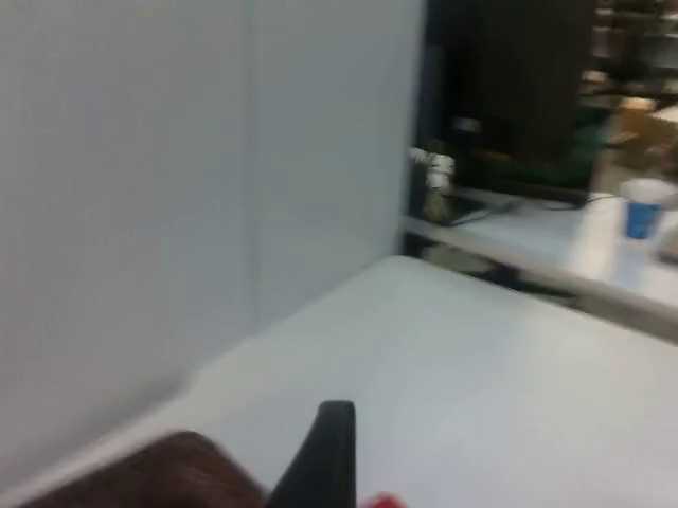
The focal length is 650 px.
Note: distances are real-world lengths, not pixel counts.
Quick check: how far is the spot at pixel (340, 204) from the spot at pixel (93, 195)? A rough figure will do.
17 inches

which of the spot at pixel (624, 292) and the spot at pixel (93, 195) does the camera see from farther away
the spot at pixel (624, 292)

Say the depth of the spot at pixel (656, 207). A rough figure will do.
53 inches

Which one is more in the foreground, the spot at pixel (340, 204) or the spot at pixel (644, 221)?
the spot at pixel (340, 204)

the spot at pixel (278, 227) further than 20 inches from cam
Yes or no?
yes

Is the separation between the spot at pixel (370, 79) and the camera under 19 inches? Yes or no?
no

